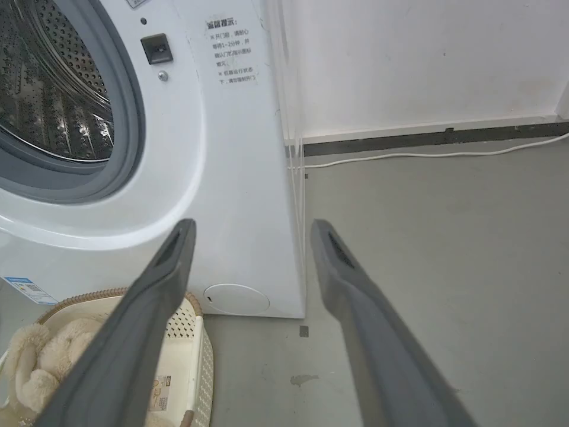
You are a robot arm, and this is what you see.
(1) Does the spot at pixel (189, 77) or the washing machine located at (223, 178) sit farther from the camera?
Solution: I think the washing machine located at (223, 178).
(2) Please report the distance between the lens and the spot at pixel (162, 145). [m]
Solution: It's about 0.301 m away.
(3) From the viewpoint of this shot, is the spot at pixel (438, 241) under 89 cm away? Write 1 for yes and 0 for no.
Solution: 1
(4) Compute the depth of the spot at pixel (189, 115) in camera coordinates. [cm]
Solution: Estimated at 27.2 cm.
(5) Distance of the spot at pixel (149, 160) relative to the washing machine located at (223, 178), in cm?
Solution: That's roughly 9.4 cm.
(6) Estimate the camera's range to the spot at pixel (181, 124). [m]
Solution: Around 0.281 m.
